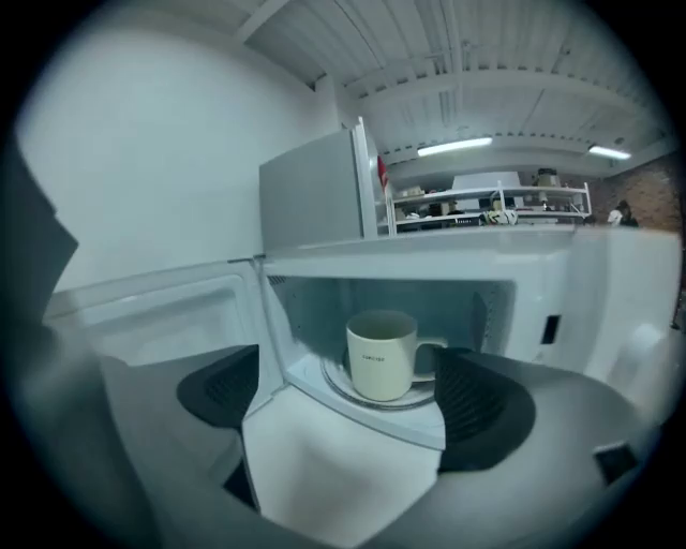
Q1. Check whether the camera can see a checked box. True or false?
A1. False

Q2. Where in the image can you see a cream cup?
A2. <381, 357>

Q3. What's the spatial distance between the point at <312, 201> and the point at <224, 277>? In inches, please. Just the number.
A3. 20.3

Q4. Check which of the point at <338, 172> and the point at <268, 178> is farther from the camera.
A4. point at <268, 178>

